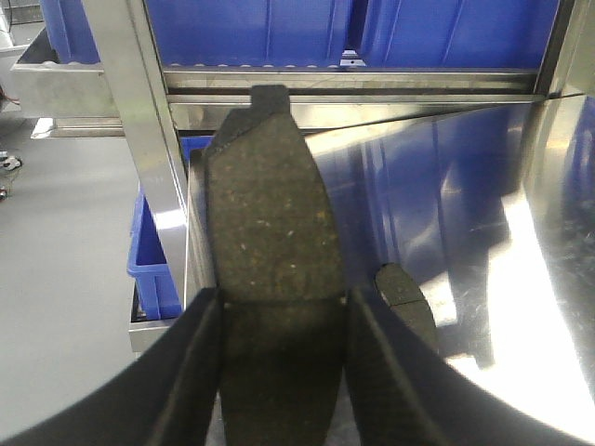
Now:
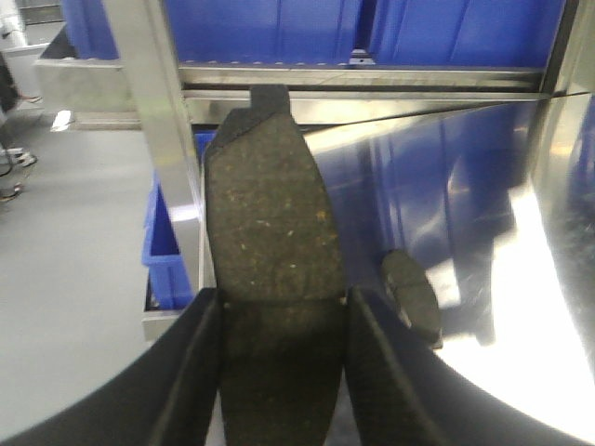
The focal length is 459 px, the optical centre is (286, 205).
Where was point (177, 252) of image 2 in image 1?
[163, 261]
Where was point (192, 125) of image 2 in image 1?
[178, 131]
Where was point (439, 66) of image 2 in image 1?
[431, 68]
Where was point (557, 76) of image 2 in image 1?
[551, 77]
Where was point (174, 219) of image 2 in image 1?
[160, 227]
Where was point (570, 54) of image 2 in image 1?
[565, 55]
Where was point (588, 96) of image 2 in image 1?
[583, 97]
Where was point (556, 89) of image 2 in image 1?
[550, 91]
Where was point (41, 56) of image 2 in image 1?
[19, 60]
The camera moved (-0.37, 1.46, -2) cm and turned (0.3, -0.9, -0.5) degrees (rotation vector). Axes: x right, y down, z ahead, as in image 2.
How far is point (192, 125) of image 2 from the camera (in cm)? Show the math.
Same point in image 1: (178, 131)
Lens distortion: small
Corrected for the turn = (178, 131) rotated by (-0.3, 0.9, 0.5) degrees = (186, 133)
Shift in y = 133 - 125 = 8 px, too small to triangulate
Depth by eye: about 67.5 cm
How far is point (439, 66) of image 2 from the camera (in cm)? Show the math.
Same point in image 1: (431, 68)
Lens distortion: small
Corrected for the turn = (431, 68) rotated by (-0.3, 0.9, 0.5) degrees = (440, 71)
Shift in y = 71 - 66 = 5 px, too small to triangulate
Depth by eye: about 73.0 cm
